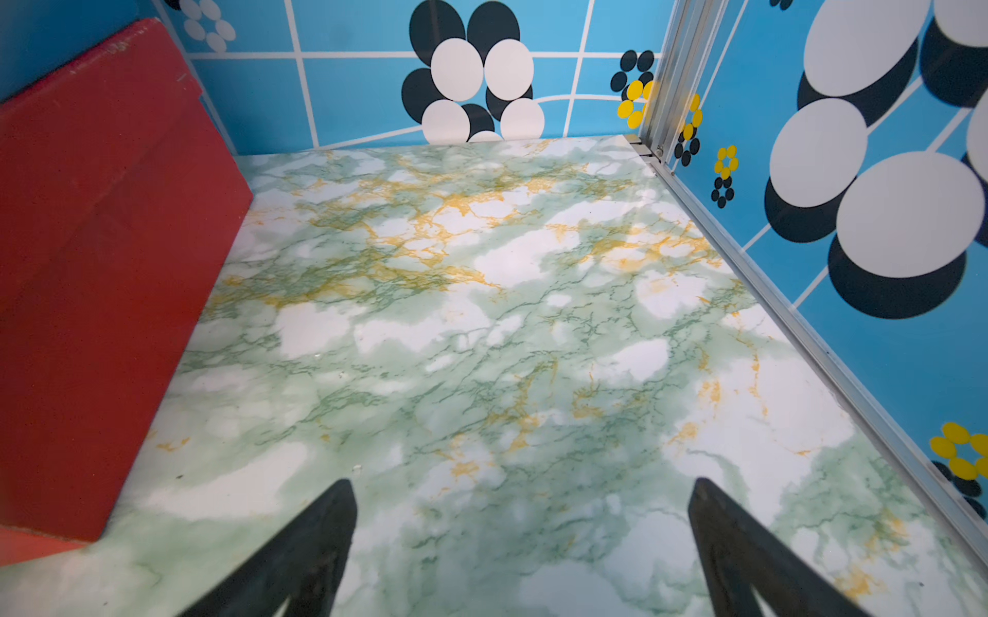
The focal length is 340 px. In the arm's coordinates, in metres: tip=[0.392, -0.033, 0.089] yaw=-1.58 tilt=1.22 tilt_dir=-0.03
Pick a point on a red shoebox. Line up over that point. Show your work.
Red shoebox: at (125, 194)
Spot straight below the gripper: (504, 554)
Error right in the image ≈ -0.194 m
Error up in the image ≈ 0.123 m
Image right, in the arm's axes = (cos(yaw), sin(yaw)) = (cos(-1.58), sin(-1.58)) = (-0.009, -1.000)
Image up, in the arm's axes = (-sin(yaw), cos(yaw)) = (1.000, -0.009)
Move = error right × image right + error up × image up = -0.194 × (-0.009, -1.000) + 0.123 × (1.000, -0.009) = (0.125, 0.193) m
Target = tip + move = (0.392, -0.033) + (0.125, 0.193) = (0.517, 0.160) m
Distance to move = √(0.125² + 0.193²) = 0.230 m
Lined up before moving (within 0.02 m)? 0.230 ≥ 0.02, so no
